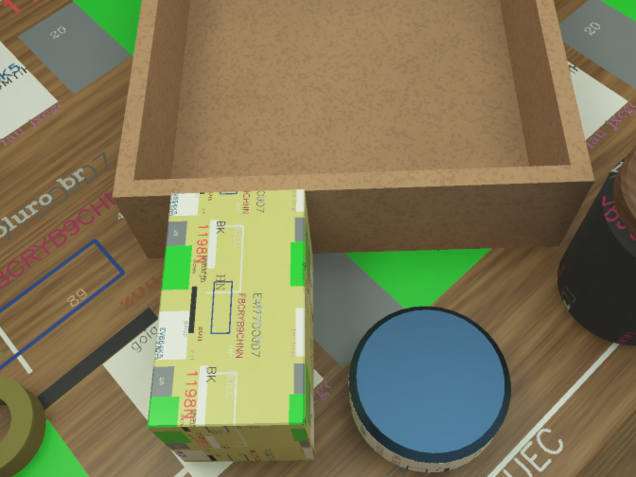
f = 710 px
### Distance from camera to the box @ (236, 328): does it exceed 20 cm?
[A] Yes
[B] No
[A] Yes

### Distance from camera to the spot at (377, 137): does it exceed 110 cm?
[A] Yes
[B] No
[B] No

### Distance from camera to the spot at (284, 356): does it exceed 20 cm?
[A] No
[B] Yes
[B] Yes

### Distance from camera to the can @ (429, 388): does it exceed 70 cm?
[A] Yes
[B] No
[B] No

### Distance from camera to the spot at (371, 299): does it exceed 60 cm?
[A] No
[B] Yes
[A] No

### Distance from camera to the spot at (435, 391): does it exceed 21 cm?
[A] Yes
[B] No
[A] Yes

